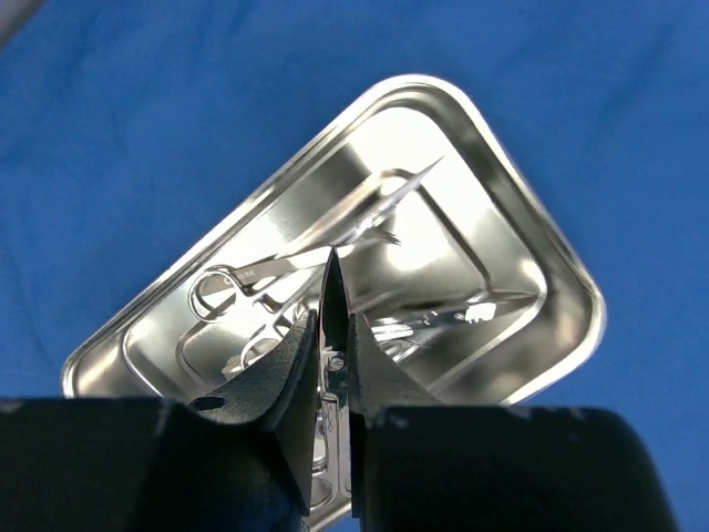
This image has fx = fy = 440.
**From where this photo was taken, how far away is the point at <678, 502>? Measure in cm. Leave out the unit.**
28.3

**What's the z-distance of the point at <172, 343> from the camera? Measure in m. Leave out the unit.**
0.254

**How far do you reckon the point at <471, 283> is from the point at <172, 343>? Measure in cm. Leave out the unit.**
17.6

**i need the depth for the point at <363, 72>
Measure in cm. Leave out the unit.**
21.4

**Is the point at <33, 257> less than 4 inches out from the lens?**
Nope.

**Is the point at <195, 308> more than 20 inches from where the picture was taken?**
Nope.

